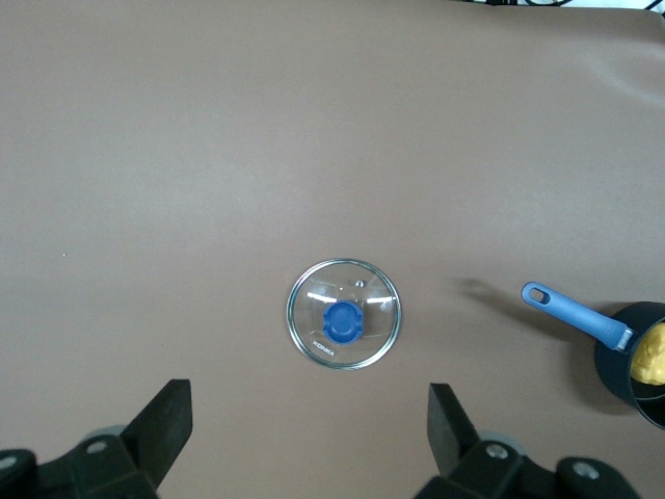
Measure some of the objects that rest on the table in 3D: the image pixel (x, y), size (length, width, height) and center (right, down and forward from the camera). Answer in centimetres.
1. glass lid: [342, 313], [16.9, 16.5, 5.7], [1.6, 10.1, 58.7] cm

